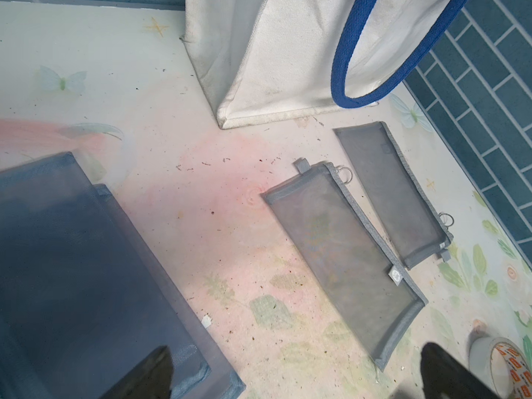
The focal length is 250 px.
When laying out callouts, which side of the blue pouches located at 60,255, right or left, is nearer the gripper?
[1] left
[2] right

[2]

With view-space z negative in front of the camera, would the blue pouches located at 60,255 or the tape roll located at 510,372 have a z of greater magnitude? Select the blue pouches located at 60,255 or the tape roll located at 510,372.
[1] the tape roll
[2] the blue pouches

[1]

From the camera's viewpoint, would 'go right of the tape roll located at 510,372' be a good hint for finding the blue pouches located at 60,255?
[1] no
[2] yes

[1]

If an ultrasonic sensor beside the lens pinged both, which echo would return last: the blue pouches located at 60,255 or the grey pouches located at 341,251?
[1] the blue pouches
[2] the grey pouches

[2]

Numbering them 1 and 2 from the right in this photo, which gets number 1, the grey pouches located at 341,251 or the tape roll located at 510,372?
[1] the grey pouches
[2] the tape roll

[2]

